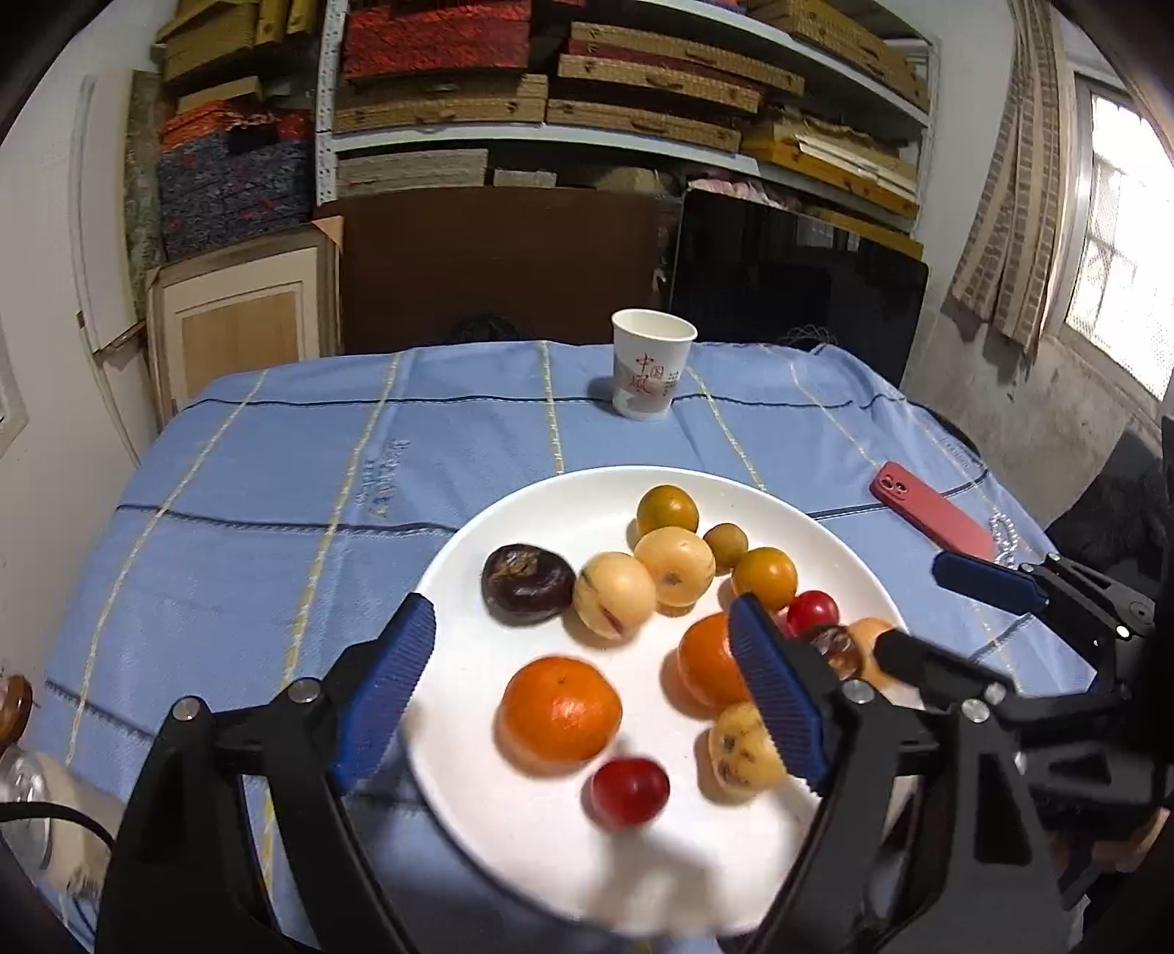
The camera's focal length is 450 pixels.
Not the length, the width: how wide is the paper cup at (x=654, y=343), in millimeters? approx. 61 millimeters
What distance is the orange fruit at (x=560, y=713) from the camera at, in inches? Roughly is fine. approx. 6 inches
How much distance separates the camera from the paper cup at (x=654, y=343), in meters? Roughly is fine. approx. 0.34 meters
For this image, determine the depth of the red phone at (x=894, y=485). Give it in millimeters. approx. 344 millimeters
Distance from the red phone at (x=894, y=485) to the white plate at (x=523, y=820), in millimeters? approx. 396 millimeters
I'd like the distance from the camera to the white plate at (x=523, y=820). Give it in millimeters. approx. 139 millimeters
